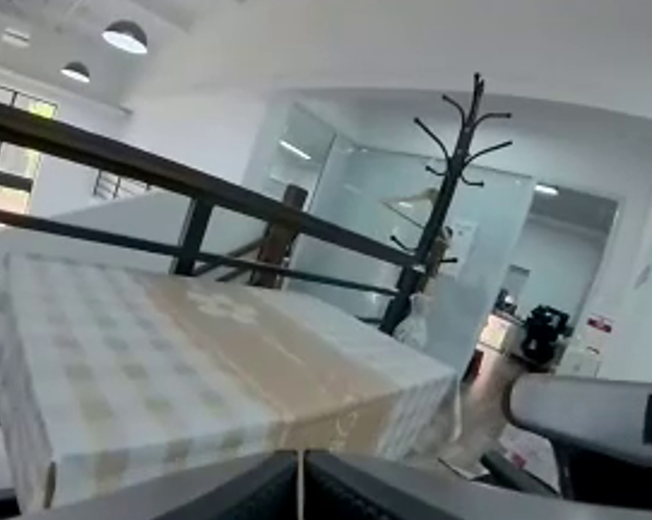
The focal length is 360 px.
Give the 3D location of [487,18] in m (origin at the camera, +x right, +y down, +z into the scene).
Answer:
(1.145, -1.702, 2.223)

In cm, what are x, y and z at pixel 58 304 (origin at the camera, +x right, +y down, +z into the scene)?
(-40.5, 6.5, 47.0)

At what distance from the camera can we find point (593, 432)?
0.12m

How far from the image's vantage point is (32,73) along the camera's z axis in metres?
4.26

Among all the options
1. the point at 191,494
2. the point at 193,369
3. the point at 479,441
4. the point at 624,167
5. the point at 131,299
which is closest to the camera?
the point at 191,494

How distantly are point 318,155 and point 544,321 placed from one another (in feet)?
14.03

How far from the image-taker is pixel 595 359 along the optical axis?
7.962ft

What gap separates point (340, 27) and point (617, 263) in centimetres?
332.4

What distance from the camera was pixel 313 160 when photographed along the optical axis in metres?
4.56

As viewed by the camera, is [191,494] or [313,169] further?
[313,169]

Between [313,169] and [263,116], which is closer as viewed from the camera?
[263,116]

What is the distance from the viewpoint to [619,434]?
0.11 metres

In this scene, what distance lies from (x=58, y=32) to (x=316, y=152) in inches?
174.18

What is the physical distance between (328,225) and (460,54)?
1.89m

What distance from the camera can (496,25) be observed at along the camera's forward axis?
217.4 centimetres

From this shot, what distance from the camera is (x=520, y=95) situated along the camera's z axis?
2043 mm

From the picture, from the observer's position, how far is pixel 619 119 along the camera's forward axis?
1712mm

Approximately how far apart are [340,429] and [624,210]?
379.0 centimetres

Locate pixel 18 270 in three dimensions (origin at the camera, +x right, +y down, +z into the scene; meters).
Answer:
(-0.543, 0.013, 0.520)

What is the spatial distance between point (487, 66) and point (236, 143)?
258.1 cm

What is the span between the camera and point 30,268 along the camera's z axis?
552 millimetres

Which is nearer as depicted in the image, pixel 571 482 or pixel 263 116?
pixel 571 482

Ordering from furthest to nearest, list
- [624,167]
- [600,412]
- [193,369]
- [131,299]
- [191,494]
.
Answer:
1. [624,167]
2. [131,299]
3. [193,369]
4. [600,412]
5. [191,494]
